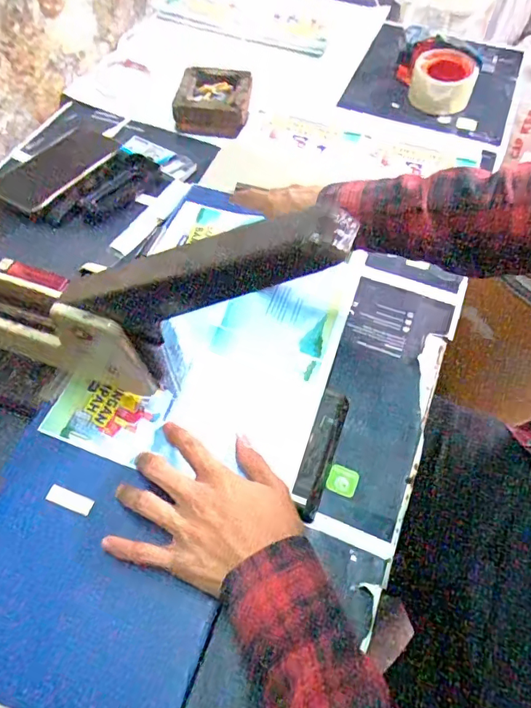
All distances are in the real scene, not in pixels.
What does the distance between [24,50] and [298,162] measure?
1.282 ft

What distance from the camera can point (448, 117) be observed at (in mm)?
713

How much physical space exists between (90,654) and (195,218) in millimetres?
431

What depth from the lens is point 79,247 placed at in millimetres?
590

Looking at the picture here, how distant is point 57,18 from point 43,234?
0.33 meters

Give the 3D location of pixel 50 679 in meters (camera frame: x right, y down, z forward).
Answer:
(-0.148, 0.225, 0.336)

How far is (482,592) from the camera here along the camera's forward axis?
0.42 metres

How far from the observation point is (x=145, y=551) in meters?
0.35

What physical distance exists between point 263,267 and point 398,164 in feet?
1.56

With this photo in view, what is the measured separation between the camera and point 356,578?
393mm

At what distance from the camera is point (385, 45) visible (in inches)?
28.85

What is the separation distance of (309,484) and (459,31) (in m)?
1.20

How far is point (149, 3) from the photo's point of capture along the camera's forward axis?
0.82 metres

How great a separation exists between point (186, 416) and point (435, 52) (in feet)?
2.15

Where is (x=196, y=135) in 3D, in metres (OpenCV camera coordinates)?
(-0.097, -0.308, 0.684)

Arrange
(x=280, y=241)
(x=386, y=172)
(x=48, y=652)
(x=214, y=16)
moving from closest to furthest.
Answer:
(x=280, y=241), (x=48, y=652), (x=386, y=172), (x=214, y=16)

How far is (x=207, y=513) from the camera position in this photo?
0.34 meters

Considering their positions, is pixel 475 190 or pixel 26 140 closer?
pixel 475 190

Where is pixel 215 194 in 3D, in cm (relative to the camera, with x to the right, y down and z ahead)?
(-6.1, -19.3, 58.7)

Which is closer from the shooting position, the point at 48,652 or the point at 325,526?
the point at 48,652

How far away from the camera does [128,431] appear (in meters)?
0.43

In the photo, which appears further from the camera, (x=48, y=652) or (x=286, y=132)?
(x=286, y=132)

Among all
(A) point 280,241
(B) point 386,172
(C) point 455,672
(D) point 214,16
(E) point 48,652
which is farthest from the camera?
(D) point 214,16
